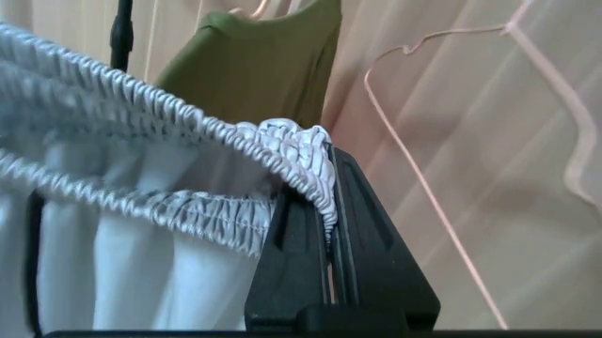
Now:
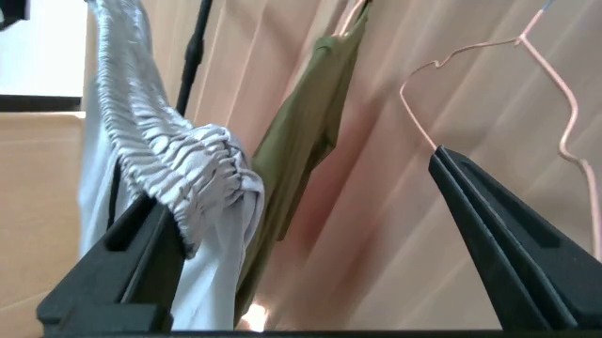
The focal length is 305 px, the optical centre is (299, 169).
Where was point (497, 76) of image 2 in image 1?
[470, 59]
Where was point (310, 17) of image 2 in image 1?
out of view
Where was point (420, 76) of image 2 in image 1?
[388, 59]
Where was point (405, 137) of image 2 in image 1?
[373, 127]
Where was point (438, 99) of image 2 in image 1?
[407, 84]
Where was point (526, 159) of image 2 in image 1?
[499, 148]
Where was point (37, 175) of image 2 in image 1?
out of view
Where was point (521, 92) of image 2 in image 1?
[496, 77]
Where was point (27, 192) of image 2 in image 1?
out of view
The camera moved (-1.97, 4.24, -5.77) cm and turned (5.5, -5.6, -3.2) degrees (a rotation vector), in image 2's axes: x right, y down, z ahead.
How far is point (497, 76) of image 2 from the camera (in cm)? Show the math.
In image 1: (470, 59)
Lens distortion: small
With the camera's turn undone = (470, 59) rotated by (-5.5, 5.6, 3.2) degrees = (511, 96)
Disparity in y = 96 - 76 = 20 px
Pixels from centre = 96 - 169 = -73 px
Depth = (focal length * move down - pixels from centre * move ahead) / disparity = (305 * 4.24 - (-73) * (-5.77)) / 20 = (1293.2 - 421.21) / 20 = 871.99 / 20 = 43.6 cm
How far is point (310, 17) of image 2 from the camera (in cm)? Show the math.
In image 1: out of view, so can't triangulate
Estimated depth ≈ 58.0 cm
